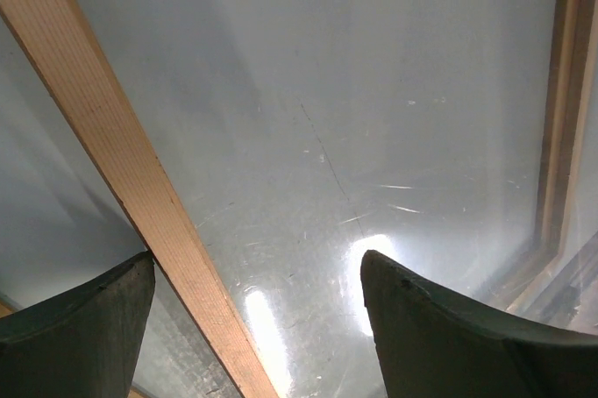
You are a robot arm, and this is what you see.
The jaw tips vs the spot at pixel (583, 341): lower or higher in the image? Higher.
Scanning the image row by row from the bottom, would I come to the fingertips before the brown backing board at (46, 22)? Yep.
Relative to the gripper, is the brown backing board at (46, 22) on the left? Yep.
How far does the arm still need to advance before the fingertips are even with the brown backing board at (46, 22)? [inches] About 0.8 in.
